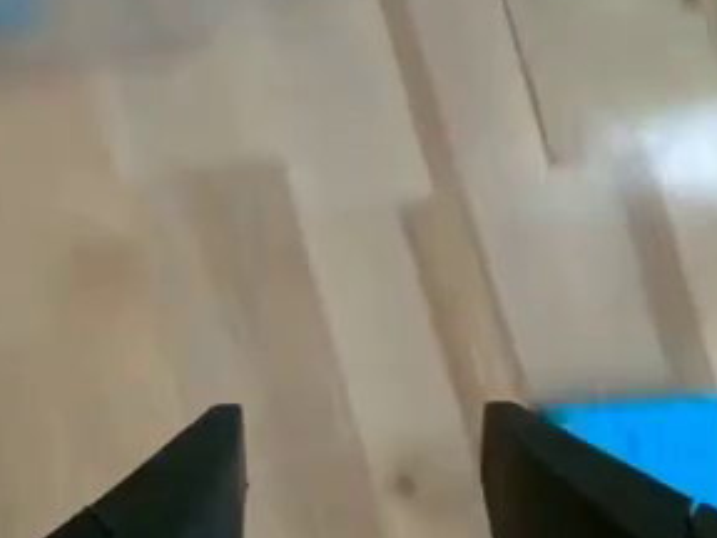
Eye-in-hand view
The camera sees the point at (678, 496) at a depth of 0.078 meters.
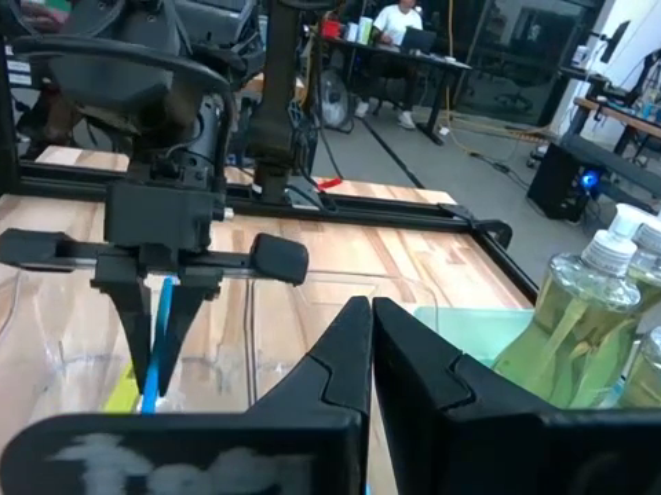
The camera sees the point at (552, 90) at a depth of 4.732 meters.
